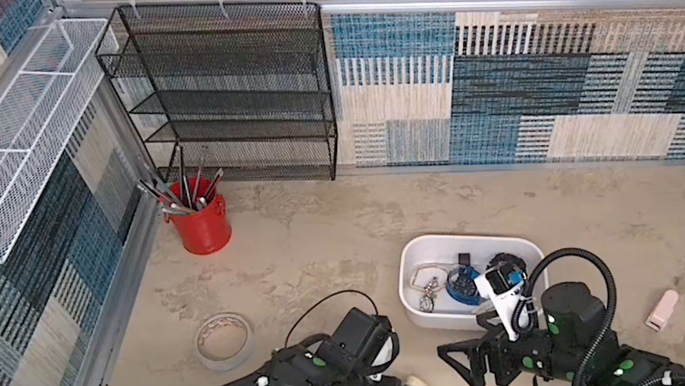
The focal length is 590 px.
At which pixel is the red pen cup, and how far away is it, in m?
(205, 230), 1.096 m
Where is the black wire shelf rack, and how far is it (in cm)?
(264, 105), 115.5 cm
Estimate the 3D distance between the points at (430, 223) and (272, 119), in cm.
37.6
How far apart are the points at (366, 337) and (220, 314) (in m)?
0.407
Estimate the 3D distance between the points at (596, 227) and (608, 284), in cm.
49.1
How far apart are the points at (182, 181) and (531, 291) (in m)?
0.666
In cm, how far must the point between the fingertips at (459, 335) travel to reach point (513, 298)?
12.7
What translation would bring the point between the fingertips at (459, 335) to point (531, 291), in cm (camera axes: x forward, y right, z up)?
-9.7, 8.3, 7.2
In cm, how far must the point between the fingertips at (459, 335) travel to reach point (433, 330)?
16.7
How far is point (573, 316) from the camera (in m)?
0.651
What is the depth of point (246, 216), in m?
1.168
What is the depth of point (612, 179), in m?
1.217
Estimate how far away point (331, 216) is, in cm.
117.1
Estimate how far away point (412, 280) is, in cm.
102.3
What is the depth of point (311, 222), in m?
1.148
